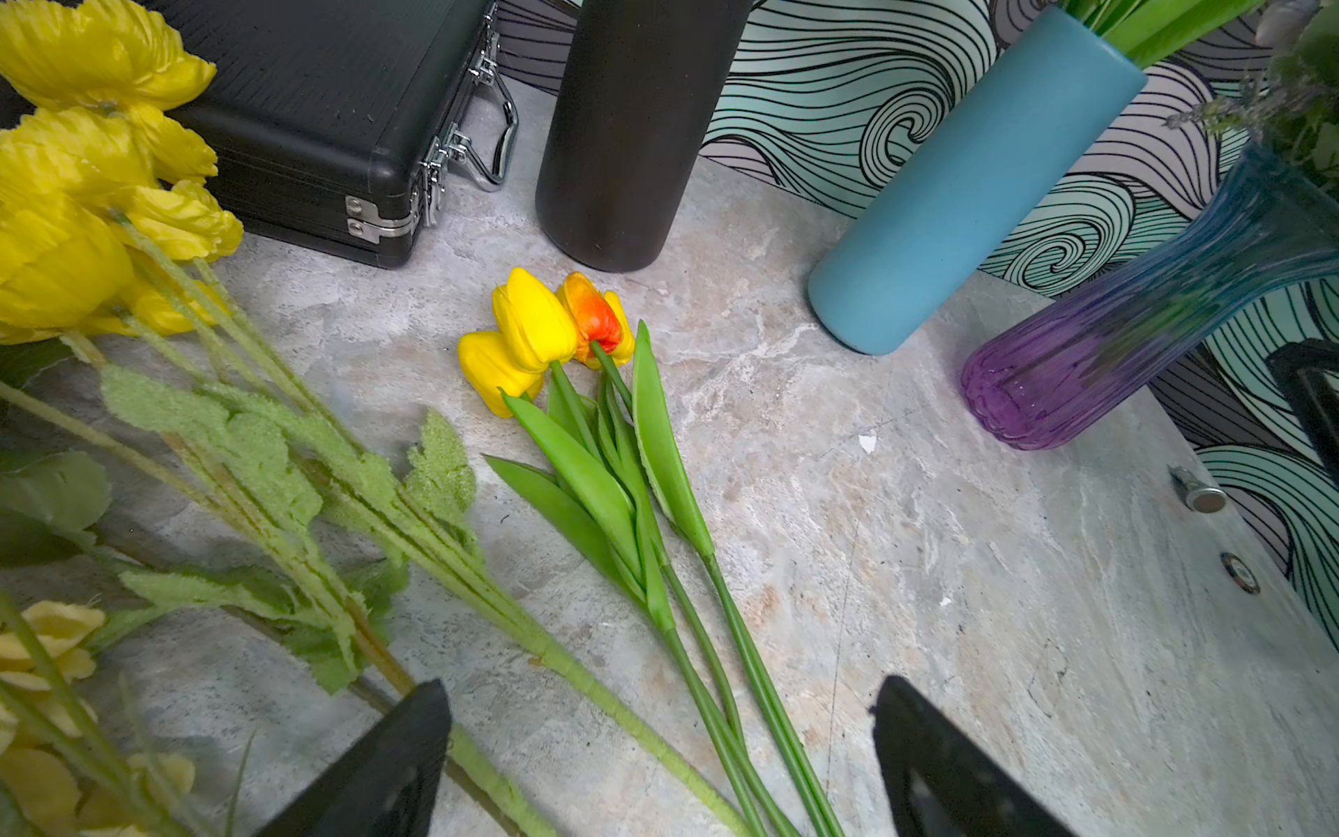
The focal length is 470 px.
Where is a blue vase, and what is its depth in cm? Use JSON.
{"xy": [1057, 88], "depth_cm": 26.8}
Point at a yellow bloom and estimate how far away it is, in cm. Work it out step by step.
Pixel: (537, 326)
Edge pixels: (513, 270), (552, 361)
Size in pixels = √((552 − 513)² + (361 − 270)²) = 99 px
Real size ≈ 4.5 cm
Distance = focal length × real size ÷ size in pixels = 470 × 4.5 ÷ 99 = 21.4 cm
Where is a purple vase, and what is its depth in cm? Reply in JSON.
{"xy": [1071, 361], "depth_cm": 37.9}
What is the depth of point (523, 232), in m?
0.341
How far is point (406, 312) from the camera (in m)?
0.271
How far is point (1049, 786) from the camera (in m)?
0.270
